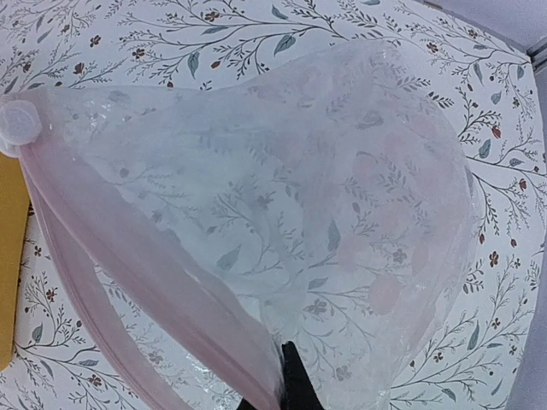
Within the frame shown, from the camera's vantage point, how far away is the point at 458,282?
0.837ft

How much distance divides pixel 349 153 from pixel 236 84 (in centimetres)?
12.7

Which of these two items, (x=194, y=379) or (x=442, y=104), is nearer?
(x=194, y=379)

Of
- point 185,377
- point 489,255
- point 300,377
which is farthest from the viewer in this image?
point 489,255

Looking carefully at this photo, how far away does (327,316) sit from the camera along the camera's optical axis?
0.248m

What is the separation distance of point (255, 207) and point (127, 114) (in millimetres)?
160

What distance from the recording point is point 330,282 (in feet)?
0.823

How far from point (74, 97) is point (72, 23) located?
12.9 centimetres

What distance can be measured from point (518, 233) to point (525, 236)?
0.015m

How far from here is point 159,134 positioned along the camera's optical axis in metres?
0.258

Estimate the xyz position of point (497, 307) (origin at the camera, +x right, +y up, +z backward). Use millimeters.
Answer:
(256, -120, -254)

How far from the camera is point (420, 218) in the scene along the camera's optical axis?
260mm

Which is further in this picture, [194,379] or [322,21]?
[322,21]

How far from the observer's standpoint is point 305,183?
10.18 inches

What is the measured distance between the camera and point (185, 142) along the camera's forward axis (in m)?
0.258

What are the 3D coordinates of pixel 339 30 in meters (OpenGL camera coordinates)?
(0.071, 0.190, -0.276)

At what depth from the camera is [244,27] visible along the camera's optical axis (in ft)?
0.893

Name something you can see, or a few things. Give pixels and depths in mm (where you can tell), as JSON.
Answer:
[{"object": "zipper", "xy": [128, 265]}, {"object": "bag", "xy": [282, 196], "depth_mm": 257}]
